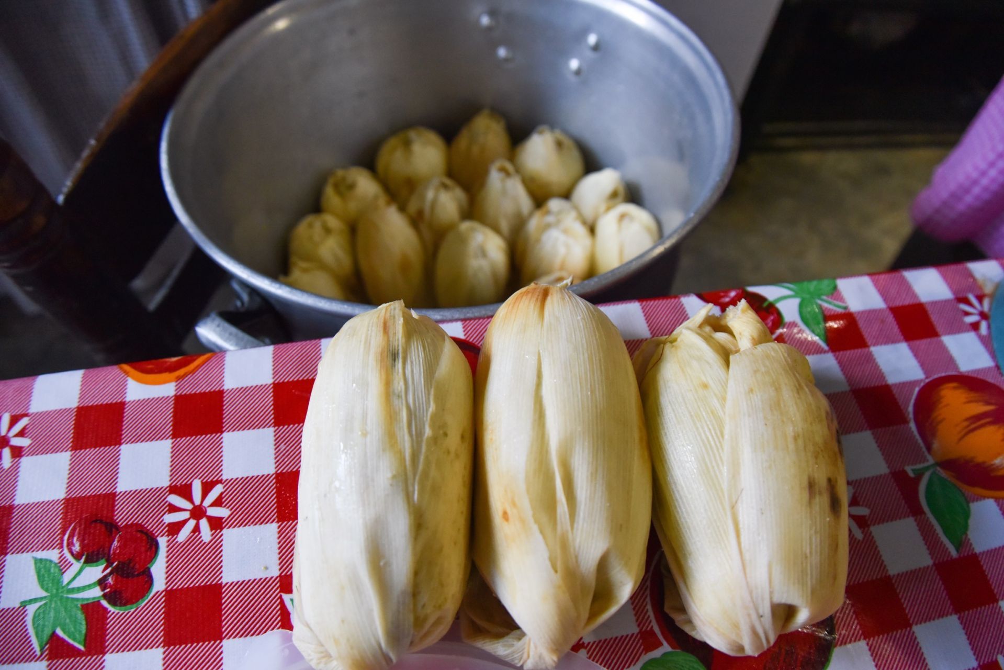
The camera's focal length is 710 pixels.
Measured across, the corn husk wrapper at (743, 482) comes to 7.8 centimetres.
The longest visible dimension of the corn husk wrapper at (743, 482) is 13.9 centimetres.
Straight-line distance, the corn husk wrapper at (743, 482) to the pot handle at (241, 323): 30.9 centimetres.
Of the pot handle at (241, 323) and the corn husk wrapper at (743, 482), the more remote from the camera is the pot handle.
